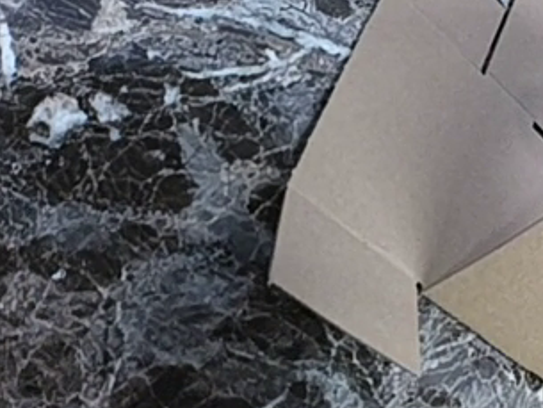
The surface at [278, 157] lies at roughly 18.8 cm from the camera.
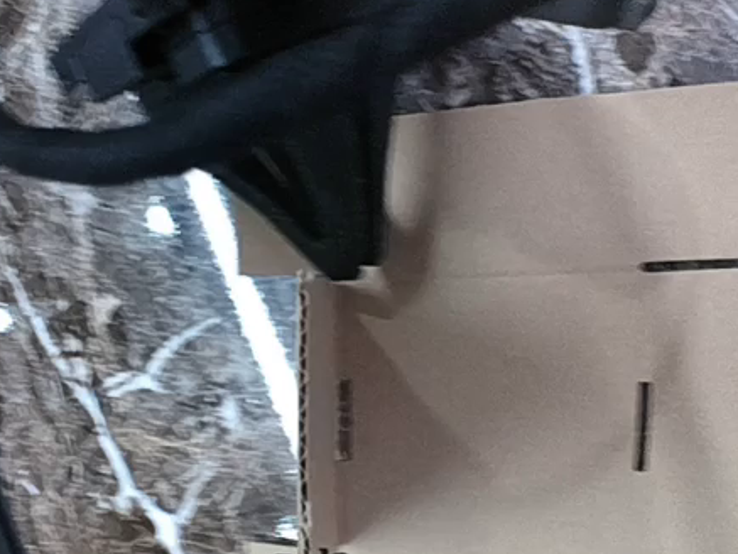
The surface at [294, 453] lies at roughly 21.4 cm from the camera.
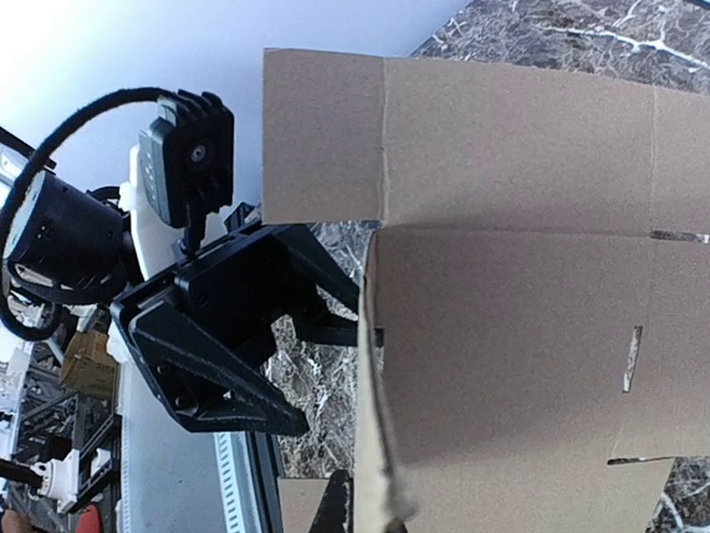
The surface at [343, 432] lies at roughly 41.4 cm from the camera.
